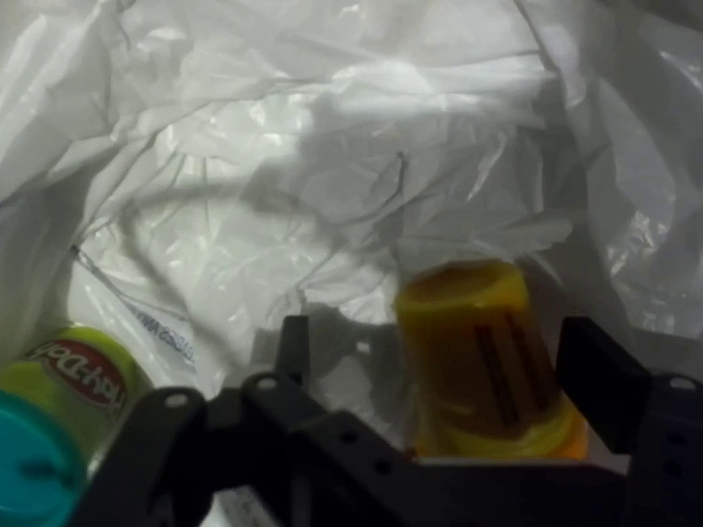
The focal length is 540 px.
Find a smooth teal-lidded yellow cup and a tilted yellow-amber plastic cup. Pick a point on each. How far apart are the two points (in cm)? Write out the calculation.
Smooth teal-lidded yellow cup: pixel (22, 443), depth ≈ 15.1 cm
Tilted yellow-amber plastic cup: pixel (483, 373), depth ≈ 13.8 cm
Difference across the image ≈ 12.8 cm
Depth difference = 15.1 − 13.8 = 1.3 cm
Straight-line distance = √(difference across the image² + depth difference²) = √(12.8² + 1.3²) = 12.9 cm
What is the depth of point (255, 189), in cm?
16.6
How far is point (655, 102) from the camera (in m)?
0.123
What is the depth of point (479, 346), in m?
0.138
